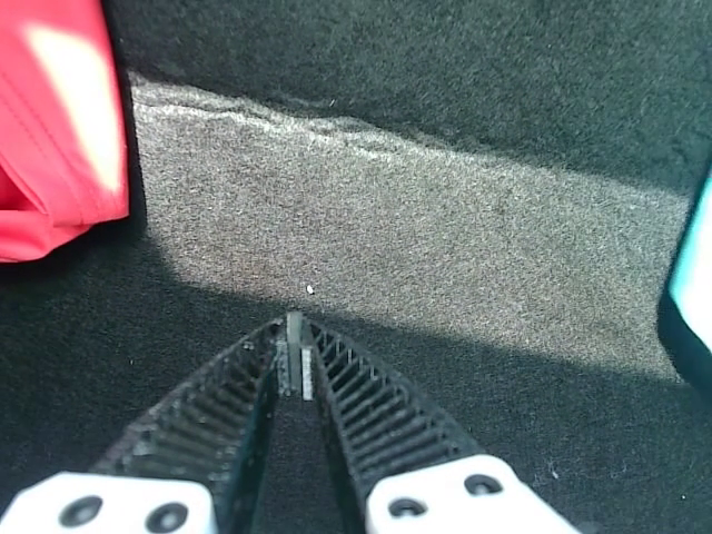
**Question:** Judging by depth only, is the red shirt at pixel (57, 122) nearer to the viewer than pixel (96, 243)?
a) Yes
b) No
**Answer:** a

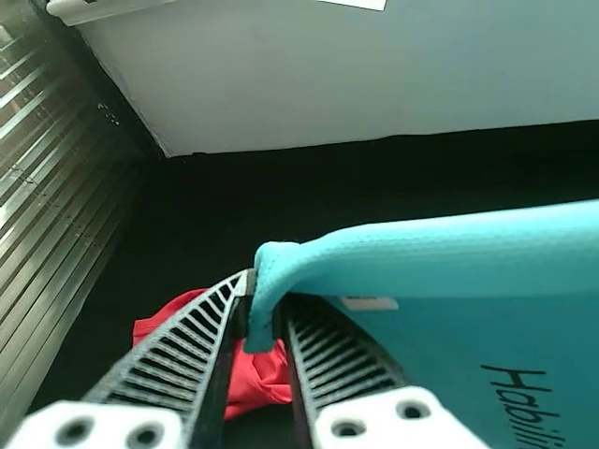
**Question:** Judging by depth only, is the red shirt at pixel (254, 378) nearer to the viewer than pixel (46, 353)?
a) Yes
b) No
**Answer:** a

